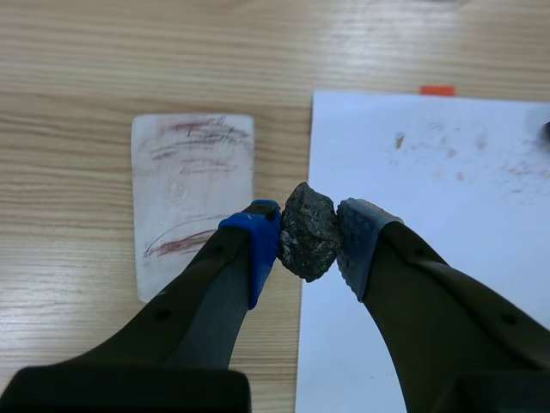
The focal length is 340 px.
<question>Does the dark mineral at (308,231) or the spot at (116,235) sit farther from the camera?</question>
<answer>The spot at (116,235).</answer>
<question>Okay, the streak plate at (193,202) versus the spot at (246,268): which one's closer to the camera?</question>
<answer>The spot at (246,268).</answer>
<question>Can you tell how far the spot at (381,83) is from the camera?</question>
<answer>Around 19.1 cm.</answer>
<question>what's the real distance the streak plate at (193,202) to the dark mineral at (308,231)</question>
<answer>Around 8.2 cm.</answer>
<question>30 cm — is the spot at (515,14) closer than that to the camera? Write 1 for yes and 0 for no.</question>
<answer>1</answer>
